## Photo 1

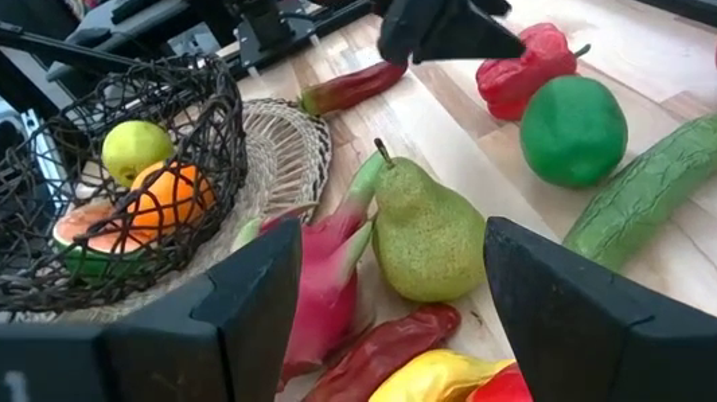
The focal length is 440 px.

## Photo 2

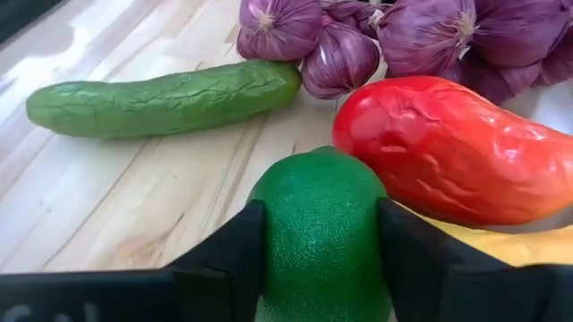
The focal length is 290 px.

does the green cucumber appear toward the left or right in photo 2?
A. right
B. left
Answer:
B
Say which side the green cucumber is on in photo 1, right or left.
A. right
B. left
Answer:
A
